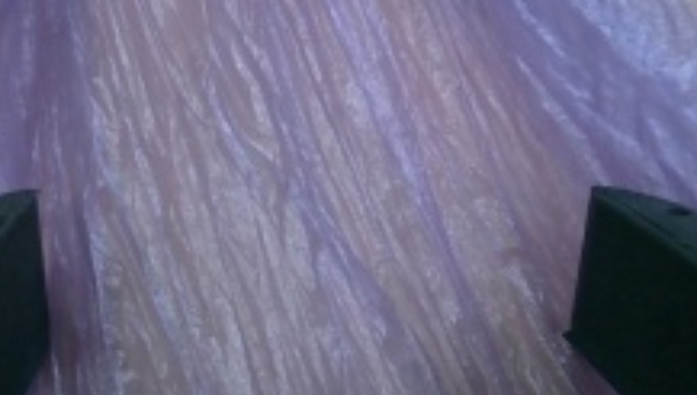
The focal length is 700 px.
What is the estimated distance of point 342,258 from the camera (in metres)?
0.11

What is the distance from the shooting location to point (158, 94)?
9.8 cm

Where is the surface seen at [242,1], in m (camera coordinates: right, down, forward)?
(-0.017, -0.031, 0.109)

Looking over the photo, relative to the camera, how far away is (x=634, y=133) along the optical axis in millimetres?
109

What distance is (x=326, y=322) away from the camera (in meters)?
0.10

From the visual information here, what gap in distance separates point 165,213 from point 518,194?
4.9 centimetres

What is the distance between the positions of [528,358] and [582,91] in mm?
42

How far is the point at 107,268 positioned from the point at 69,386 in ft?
0.05

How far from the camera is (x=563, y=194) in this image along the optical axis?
0.10 m

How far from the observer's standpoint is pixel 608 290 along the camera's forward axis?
86 mm

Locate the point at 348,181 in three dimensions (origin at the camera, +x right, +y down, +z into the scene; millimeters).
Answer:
(0, -2, 99)

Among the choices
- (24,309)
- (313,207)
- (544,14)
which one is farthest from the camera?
(544,14)

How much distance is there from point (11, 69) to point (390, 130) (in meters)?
0.07

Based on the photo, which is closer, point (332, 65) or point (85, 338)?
point (85, 338)

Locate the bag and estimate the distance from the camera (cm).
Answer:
(342, 158), 10.0 cm

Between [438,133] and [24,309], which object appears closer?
[24,309]

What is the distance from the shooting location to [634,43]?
0.386 ft

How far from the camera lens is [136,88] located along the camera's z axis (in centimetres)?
9.8
